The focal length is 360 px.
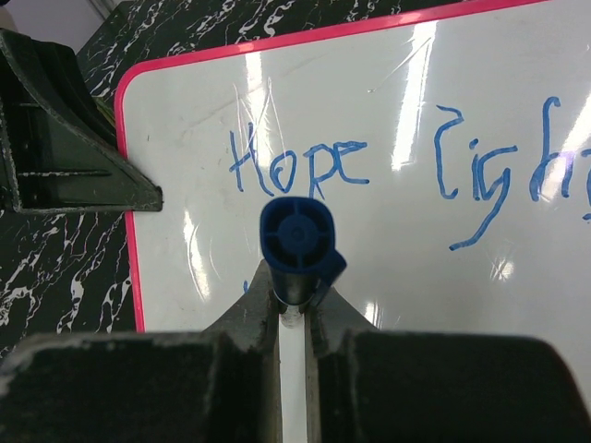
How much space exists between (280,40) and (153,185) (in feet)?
0.379

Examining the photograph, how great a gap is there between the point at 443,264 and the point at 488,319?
35mm

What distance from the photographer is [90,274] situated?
0.388m

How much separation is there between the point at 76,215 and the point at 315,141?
1.223 ft

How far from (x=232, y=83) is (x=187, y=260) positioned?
0.111 metres

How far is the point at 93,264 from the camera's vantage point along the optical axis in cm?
39.3

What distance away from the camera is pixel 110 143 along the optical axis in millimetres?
238

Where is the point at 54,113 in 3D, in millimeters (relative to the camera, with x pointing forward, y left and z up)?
(204, 139, 64)

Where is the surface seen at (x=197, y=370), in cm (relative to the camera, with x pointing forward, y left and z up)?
(3.2, 0.9, -1.3)

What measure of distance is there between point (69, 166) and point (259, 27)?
16.32 inches

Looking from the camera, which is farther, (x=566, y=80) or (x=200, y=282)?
(x=200, y=282)

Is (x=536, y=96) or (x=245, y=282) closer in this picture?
(x=536, y=96)

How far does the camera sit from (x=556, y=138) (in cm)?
16.5

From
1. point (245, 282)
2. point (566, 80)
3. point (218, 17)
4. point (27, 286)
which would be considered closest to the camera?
point (566, 80)

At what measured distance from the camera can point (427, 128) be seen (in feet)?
0.594

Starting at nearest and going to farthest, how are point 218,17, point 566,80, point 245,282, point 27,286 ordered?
point 566,80 < point 245,282 < point 27,286 < point 218,17

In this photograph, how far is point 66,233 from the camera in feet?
1.404

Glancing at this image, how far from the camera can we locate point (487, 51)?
6.66 inches

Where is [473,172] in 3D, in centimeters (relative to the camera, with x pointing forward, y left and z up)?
(17.7, -8.6, 2.6)

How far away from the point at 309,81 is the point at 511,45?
9.7 cm

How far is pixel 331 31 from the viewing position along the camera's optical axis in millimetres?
188

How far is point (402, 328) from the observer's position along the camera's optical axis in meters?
0.193

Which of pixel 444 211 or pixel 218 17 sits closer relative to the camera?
pixel 444 211
